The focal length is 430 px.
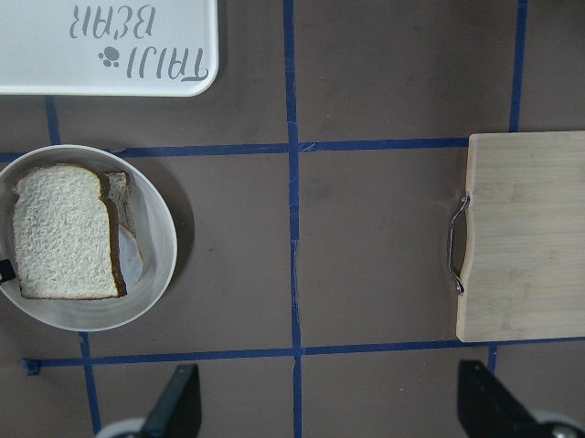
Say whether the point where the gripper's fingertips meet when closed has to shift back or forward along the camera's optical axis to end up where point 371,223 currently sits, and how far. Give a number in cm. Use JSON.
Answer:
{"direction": "forward", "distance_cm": 30.9}

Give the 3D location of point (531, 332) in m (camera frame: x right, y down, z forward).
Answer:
(0.274, 0.132, 0.490)

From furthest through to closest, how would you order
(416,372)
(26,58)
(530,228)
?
(416,372), (530,228), (26,58)

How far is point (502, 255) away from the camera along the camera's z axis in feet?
1.533

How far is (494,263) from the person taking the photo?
468 mm

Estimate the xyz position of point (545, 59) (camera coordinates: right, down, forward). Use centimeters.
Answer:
(26.0, -16.6, 43.8)

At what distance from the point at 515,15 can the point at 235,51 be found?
285 millimetres

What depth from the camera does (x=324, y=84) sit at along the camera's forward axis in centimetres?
43.5

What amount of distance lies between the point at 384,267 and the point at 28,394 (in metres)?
0.443

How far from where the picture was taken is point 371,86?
1.434ft

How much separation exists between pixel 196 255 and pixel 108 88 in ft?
0.635

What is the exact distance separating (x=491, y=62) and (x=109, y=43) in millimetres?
385

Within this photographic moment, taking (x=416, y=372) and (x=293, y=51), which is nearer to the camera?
(x=293, y=51)

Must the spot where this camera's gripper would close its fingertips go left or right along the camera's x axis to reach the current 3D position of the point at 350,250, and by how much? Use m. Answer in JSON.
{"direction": "right", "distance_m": 0.051}

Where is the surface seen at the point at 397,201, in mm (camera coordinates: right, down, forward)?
(112, -20, 465)

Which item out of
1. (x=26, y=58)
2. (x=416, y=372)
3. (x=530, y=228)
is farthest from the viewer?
(x=416, y=372)

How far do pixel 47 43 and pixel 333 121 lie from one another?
0.292 m

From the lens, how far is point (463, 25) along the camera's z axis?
1.404 ft

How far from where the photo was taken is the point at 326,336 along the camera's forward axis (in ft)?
1.631

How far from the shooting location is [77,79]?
42.2 centimetres

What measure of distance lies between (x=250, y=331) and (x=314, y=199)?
17.1 cm

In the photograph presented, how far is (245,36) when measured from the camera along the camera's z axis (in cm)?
42.1

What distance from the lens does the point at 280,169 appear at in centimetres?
45.2

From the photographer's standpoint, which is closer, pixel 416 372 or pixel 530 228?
pixel 530 228

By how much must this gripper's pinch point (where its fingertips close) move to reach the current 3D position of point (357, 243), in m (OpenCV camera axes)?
(0.059, -0.031, 0.313)

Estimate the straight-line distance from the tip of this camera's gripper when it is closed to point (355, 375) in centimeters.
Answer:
37.8
